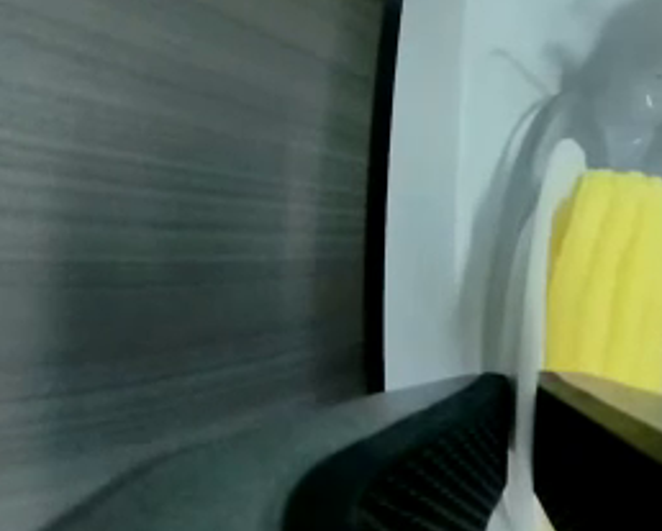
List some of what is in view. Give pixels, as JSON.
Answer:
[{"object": "yellow corn cob", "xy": [617, 280]}, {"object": "thin white plate", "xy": [537, 286]}]

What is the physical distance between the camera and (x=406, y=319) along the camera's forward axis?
12.4 cm

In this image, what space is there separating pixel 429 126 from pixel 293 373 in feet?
0.295

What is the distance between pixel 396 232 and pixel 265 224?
0.132 feet

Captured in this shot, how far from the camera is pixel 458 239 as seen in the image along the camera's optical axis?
11.1 cm

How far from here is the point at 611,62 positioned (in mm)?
169

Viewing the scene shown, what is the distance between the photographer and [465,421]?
87mm

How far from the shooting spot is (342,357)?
0.146 metres

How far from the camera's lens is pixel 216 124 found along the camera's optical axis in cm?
11.2

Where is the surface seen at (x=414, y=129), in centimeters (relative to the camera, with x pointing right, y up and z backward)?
(2.4, 4.3, -11.9)

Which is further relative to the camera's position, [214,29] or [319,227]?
[319,227]

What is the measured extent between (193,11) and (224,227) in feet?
0.194

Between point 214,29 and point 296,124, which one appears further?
point 296,124

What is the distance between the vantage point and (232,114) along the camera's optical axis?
0.114 metres

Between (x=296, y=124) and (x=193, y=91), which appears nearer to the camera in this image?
(x=193, y=91)

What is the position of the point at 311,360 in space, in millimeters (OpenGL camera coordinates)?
(-7, -31, -138)

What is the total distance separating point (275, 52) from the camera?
0.390 ft

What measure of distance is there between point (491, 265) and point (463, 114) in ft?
0.175
